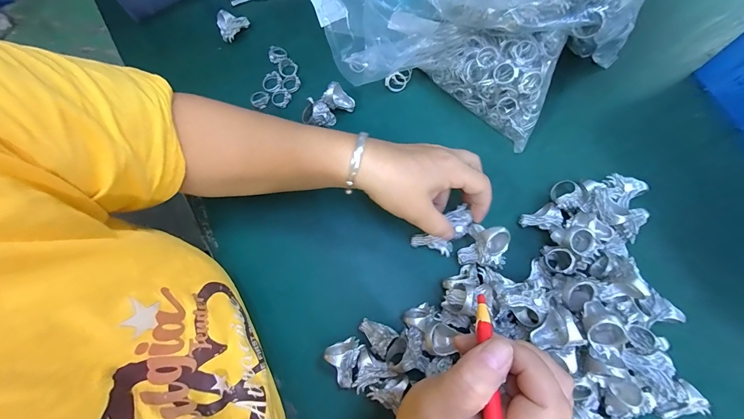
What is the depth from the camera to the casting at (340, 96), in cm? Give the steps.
Edges: (328, 85), (352, 112)
Real size across the view ≈ 4.0 cm
Apparent size = √((352 - 328)² + (112 - 85)²) = 36 px
Focal length ≈ 320 px
Distance = focal length × real size / apparent size = 320 × 4.0 / 36 = 35.6 cm
